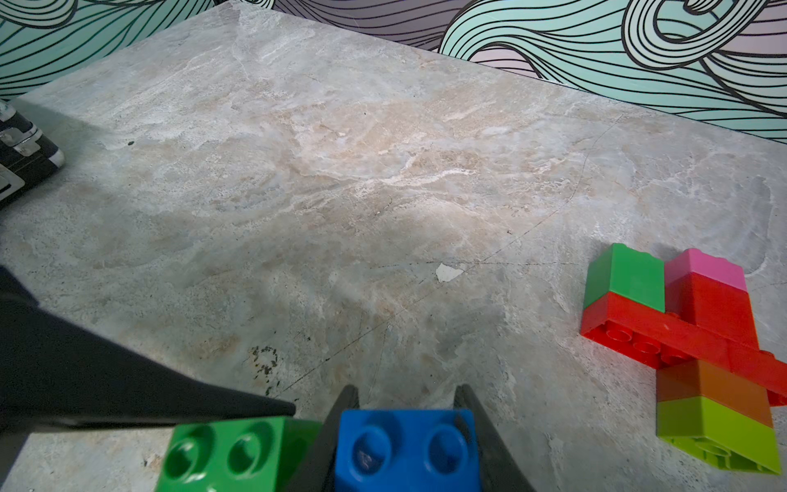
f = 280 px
How far is the dark green brick at pixel (627, 272) laterally from where the fingertips are? Roughly is fine.
15cm to the right

How close are the fingertips to the blue brick at pixel (403, 449), distance-wise? Roughly is fine.
4cm

If the hand keeps moving straight where it points, how far until the fingertips are level with the dark green brick at pixel (627, 272)? Roughly is fine.
9cm

